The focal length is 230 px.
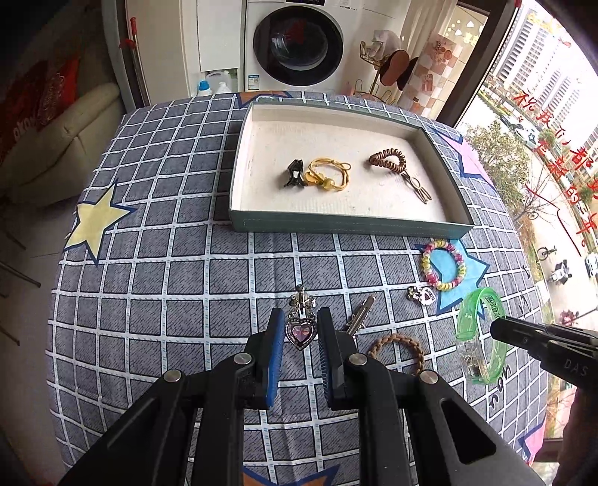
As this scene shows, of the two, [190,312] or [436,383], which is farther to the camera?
[190,312]

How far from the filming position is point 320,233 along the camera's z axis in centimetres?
23.8

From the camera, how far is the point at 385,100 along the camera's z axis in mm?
1174

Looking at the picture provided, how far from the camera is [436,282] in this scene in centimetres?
22.5

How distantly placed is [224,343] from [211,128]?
0.998 feet

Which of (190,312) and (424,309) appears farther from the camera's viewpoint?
(424,309)

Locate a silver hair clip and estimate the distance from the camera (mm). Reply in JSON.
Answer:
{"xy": [360, 311], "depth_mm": 199}

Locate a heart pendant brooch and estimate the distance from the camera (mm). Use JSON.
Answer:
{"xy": [301, 328], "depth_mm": 125}

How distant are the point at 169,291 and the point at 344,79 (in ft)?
4.931

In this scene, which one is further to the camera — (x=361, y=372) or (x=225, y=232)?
(x=225, y=232)

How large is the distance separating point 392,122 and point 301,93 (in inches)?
7.18

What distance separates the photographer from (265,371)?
7.2 centimetres

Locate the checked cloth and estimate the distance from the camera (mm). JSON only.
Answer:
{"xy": [157, 268], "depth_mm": 198}

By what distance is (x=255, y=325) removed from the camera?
0.189m

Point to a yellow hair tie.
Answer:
[329,178]

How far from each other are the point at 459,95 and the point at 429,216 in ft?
3.662

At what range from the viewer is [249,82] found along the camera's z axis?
1.076m

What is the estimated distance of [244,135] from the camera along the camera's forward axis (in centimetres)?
26.3

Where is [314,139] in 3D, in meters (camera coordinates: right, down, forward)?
(0.019, -0.166, 0.302)

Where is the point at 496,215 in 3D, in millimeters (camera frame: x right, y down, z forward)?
(360, -73, 308)

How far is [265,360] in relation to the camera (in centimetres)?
7.6
